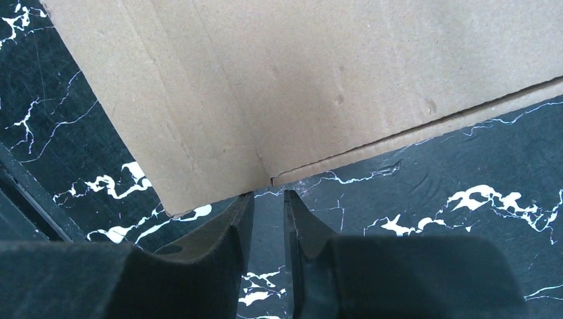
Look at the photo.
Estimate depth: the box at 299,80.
Its depth is about 110 mm.
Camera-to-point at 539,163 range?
Estimated at 171 mm.
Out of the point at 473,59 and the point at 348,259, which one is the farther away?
My answer is the point at 473,59.
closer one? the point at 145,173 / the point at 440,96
The point at 440,96 is nearer.
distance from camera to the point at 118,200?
215 mm or so.
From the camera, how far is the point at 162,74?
Somewhere near 116 mm.
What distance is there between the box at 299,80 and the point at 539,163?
~164 mm
